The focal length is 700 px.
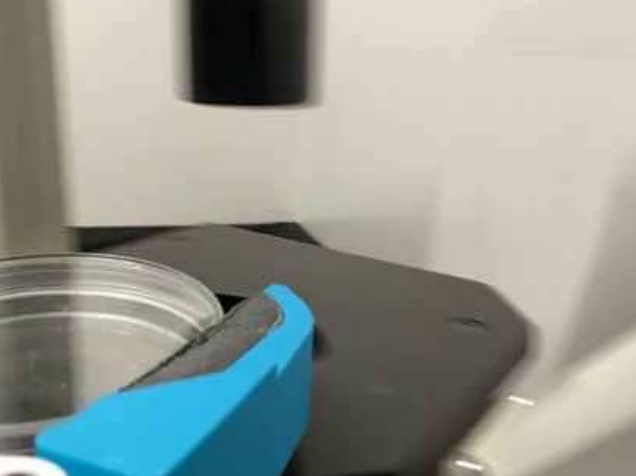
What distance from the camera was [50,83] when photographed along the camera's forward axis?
31.2 cm

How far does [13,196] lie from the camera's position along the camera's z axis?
1.030ft

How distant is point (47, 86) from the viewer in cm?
31.1

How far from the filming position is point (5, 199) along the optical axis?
1.024 ft

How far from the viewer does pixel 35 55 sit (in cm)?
30.4

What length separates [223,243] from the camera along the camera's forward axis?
334 mm

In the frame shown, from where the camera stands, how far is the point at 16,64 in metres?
0.301

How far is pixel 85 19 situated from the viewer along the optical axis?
0.686 meters

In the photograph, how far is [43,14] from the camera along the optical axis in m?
0.303
